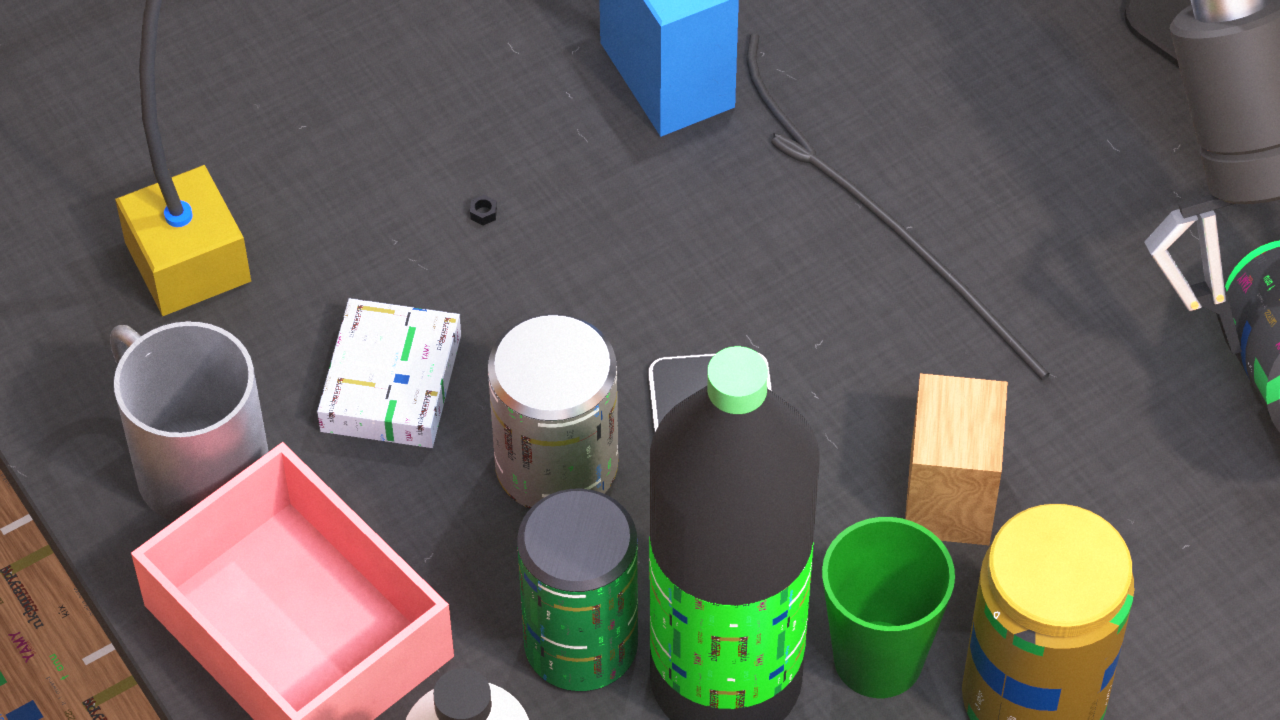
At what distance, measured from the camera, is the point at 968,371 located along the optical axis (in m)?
1.99

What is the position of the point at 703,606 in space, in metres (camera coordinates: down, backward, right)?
(0.131, -1.722, 0.034)

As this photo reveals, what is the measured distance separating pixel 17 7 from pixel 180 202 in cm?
25.6

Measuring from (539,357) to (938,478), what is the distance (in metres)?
0.24

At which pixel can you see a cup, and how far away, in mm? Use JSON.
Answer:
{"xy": [885, 592], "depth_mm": 1862}

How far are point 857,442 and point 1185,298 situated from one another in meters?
0.22

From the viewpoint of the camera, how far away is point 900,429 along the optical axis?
196.3cm

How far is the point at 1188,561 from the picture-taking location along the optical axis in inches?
75.20

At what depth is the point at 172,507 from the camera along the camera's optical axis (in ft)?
6.28

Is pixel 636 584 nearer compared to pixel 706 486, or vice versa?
pixel 706 486

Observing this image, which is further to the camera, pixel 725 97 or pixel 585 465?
pixel 725 97

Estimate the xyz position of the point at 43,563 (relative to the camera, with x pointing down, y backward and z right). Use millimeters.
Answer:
(174, -2770, -510)

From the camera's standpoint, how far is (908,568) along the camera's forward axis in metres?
1.84

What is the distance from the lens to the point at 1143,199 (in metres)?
2.06

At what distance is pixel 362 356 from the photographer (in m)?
1.97

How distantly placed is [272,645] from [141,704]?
0.85m

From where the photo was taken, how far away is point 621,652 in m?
1.84

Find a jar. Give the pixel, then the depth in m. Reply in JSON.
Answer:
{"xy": [1048, 618], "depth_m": 1.715}

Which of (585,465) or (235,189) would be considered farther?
(235,189)
